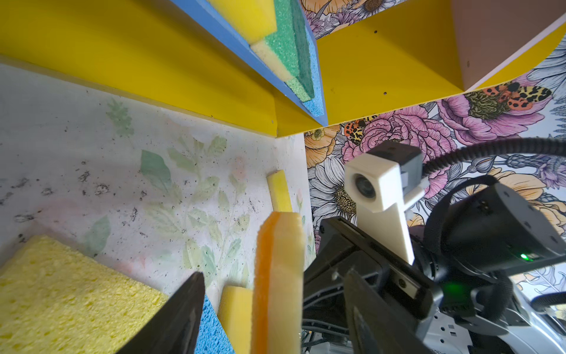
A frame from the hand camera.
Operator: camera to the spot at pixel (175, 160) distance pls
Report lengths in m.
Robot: About 0.254 metres from the camera.
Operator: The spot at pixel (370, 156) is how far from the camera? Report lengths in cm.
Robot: Depth: 14.2 centimetres.
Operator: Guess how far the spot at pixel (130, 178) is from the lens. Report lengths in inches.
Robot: The camera is 8.0 inches from the spot at pixel (130, 178).
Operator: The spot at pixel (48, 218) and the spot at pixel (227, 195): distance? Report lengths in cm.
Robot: Best guess: 20.6 centimetres.
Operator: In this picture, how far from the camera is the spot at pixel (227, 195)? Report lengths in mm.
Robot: Close to 335 millimetres.
